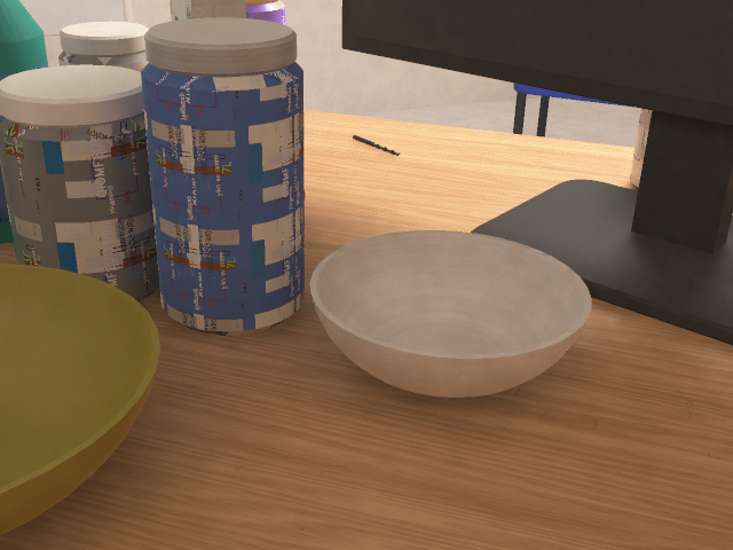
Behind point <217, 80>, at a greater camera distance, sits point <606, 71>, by 14.5 cm.
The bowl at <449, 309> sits 47.6 cm from the camera.
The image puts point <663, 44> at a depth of 51.3 cm.
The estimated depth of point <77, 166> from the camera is 43.6 cm.
